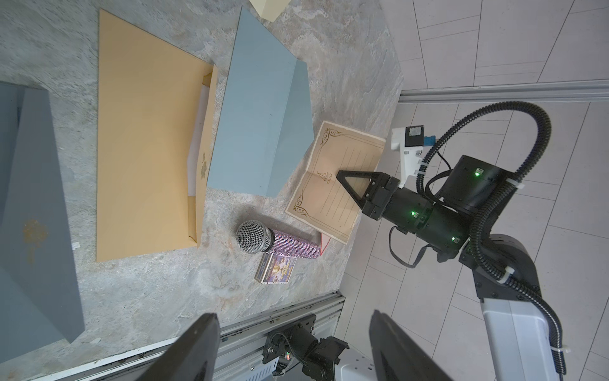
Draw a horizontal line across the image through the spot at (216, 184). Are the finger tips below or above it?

below

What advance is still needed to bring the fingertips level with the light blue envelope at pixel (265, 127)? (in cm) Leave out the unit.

28.6

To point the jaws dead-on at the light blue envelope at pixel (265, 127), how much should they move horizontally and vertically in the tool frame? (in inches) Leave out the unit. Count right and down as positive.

-1.9, -1.3

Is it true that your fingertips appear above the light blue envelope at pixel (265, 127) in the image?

no

